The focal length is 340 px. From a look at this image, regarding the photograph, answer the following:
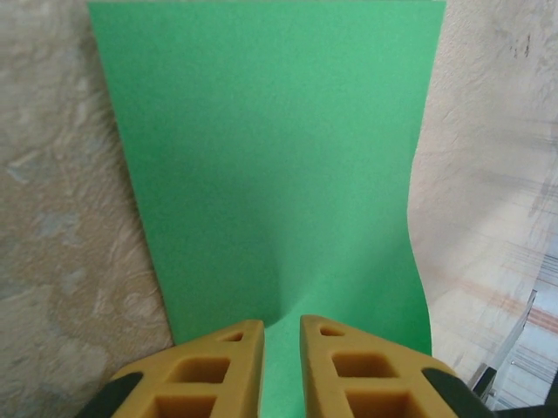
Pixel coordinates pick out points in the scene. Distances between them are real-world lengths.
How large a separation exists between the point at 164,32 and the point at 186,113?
1.3 centimetres

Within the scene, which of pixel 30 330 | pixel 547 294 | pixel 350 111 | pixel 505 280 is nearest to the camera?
pixel 30 330

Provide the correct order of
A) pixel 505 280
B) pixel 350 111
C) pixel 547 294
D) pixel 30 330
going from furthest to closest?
1. pixel 547 294
2. pixel 505 280
3. pixel 350 111
4. pixel 30 330

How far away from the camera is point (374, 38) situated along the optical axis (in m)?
0.088

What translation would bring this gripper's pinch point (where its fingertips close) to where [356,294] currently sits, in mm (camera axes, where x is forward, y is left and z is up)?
(30, -29, 2)

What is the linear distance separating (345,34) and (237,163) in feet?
0.136

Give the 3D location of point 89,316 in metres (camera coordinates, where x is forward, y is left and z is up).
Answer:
(0.060, 0.033, -0.020)

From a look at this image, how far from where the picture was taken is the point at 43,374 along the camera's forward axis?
0.057 m

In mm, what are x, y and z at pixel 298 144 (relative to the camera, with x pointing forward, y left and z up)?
(81, -6, 15)

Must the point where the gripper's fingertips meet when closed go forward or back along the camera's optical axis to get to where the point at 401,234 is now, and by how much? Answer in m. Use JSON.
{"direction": "forward", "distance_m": 0.041}

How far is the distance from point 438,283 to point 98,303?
0.182 metres

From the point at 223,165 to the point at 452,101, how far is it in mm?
108

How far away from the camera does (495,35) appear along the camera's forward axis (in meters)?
0.141

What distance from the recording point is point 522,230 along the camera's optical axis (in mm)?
321

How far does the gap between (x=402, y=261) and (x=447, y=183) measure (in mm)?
44

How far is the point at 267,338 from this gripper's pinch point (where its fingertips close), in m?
0.005

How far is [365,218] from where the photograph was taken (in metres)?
0.113

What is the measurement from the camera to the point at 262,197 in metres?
0.079

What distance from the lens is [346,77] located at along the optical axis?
0.085 m

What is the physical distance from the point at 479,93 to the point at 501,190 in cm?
10.4

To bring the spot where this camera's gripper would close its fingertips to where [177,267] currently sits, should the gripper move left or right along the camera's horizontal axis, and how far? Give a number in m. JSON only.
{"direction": "left", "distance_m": 0.021}

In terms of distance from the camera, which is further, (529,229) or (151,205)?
(529,229)

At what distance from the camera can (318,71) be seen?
0.079 m

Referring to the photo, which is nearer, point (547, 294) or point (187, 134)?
point (187, 134)

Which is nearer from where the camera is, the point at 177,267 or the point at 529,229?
the point at 177,267

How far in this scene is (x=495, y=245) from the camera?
0.260m

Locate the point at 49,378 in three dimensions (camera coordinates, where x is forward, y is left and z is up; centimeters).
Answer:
(5.8, 3.9, -3.0)
